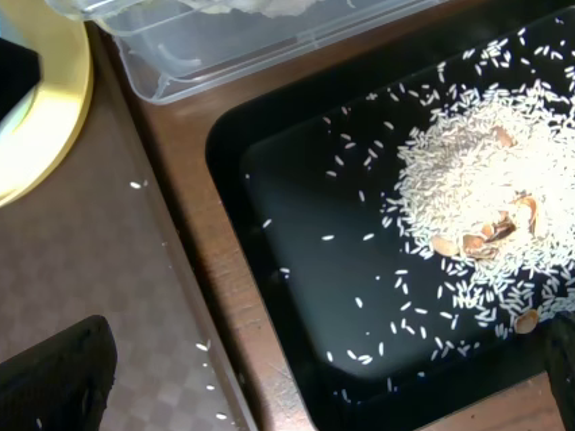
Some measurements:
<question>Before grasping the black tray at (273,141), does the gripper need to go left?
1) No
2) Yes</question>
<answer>2</answer>
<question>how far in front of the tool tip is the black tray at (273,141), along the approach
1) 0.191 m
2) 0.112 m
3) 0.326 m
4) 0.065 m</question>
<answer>1</answer>
